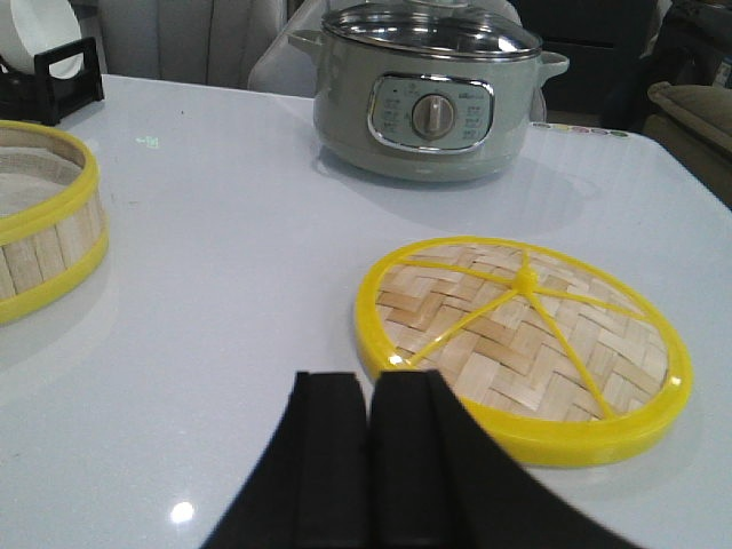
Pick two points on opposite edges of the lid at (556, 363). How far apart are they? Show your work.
True span ≈ 21.4 cm
Endpoints: (378, 262), (668, 427)
Span in the image = √((668 - 378)² + (427 - 262)²) = 334 px
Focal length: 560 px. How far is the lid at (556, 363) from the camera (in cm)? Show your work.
Depth = focal length · true span / span in the image = 560 · 21.4 / 334 = 35.9 cm
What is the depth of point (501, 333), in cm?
34.5
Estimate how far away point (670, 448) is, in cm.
32.5
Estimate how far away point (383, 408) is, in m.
0.101
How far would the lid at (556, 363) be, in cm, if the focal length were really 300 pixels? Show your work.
Depth = focal length · true span / span in the image = 300 · 21.4 / 334 = 19.2 cm
